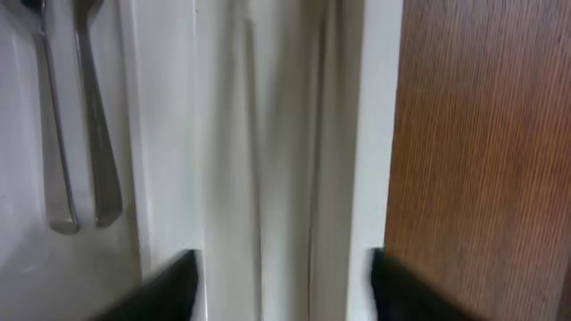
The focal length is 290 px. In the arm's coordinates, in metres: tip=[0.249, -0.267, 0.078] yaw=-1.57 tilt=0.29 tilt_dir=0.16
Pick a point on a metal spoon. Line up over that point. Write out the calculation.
Metal spoon: at (58, 218)
Where the gripper would land: (291, 193)
Error right in the picture ≈ -0.146 m
Error up in the picture ≈ -0.020 m
Picture right, in the arm's axes = (cos(yaw), sin(yaw)) = (cos(-1.57), sin(-1.57)) = (0.001, -1.000)
Picture up, in the arm's axes = (-sin(yaw), cos(yaw)) = (1.000, 0.001)
Move = error right × picture right + error up × picture up = -0.146 × (0.001, -1.000) + (-0.020) × (1.000, 0.001) = (-0.020, 0.146) m
Goal = tip + move = (0.249, -0.267) + (-0.020, 0.146) = (0.229, -0.121) m
Distance to move = √((-0.020)² + 0.146²) = 0.147 m
Already lined up (within 0.02 m)? 0.147 ≥ 0.02, so no
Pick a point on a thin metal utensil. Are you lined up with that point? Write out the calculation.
Thin metal utensil: at (103, 169)
Where the gripper would land: (291, 193)
Error right in the picture ≈ -0.113 m
Error up in the picture ≈ 0.013 m
Picture right, in the arm's axes = (cos(yaw), sin(yaw)) = (cos(-1.57), sin(-1.57)) = (0.001, -1.000)
Picture up, in the arm's axes = (-sin(yaw), cos(yaw)) = (1.000, 0.001)
Move = error right × picture right + error up × picture up = -0.113 × (0.001, -1.000) + 0.013 × (1.000, 0.001) = (0.013, 0.113) m
Goal = tip + move = (0.249, -0.267) + (0.013, 0.113) = (0.262, -0.154) m
Distance to move = √(0.013² + 0.113²) = 0.114 m
Lined up (within 0.02 m)? 0.114 ≥ 0.02, so no
